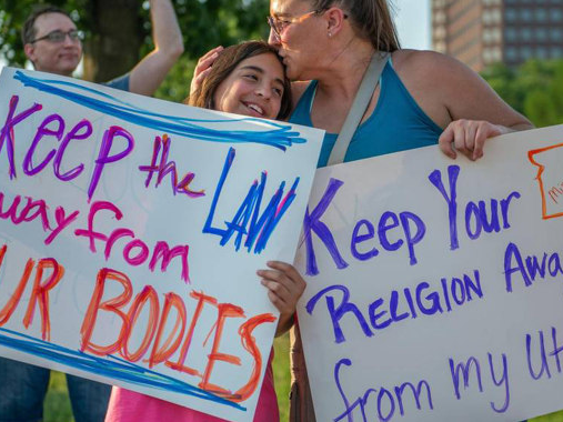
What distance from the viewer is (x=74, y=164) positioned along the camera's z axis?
275 centimetres

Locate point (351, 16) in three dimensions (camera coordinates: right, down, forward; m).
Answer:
(0.20, -0.55, 2.74)

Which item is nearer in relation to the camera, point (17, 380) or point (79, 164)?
point (79, 164)

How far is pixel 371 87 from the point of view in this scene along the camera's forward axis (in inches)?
106

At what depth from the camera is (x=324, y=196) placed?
8.70 feet

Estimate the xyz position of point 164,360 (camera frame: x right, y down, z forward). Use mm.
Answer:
(-304, 389, 2550)

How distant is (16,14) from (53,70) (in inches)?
306

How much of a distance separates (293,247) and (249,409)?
0.43 meters

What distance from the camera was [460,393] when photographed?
2.65 m

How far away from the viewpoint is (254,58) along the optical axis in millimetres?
2768

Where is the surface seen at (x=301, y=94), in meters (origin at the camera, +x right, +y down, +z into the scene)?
(0.06, -0.35, 2.95)

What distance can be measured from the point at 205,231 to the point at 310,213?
11.4 inches

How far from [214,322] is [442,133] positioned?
79cm

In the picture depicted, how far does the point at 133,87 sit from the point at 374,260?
1.34 metres

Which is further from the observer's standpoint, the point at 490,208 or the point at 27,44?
the point at 27,44

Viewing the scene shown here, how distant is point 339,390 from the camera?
8.58 ft

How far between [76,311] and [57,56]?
55.8 inches

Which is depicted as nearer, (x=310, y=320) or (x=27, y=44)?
(x=310, y=320)

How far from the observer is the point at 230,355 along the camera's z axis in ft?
8.24

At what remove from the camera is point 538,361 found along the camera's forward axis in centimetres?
266

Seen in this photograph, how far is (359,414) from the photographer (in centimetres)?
262
